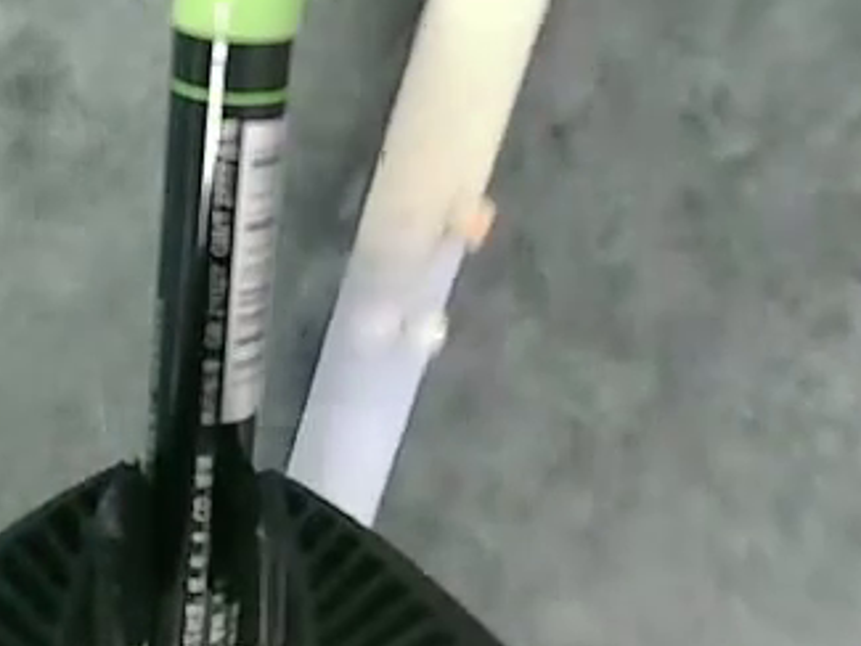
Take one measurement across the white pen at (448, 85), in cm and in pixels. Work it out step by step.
Physical span ≈ 1.2 cm
Edges: (405, 72), (509, 105)
Span in pixels = sqrt((509 - 405)^2 + (105 - 72)^2) = 109 px
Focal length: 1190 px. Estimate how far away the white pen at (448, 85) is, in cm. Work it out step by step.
Depth = focal length * physical span / span in pixels = 1190 * 1.2 / 109 = 13.1 cm
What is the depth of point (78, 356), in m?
0.149
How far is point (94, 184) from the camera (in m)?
0.142
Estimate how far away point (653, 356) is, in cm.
15.2
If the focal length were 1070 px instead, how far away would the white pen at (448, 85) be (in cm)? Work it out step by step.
Depth = focal length * physical span / span in pixels = 1070 * 1.2 / 109 = 11.8 cm
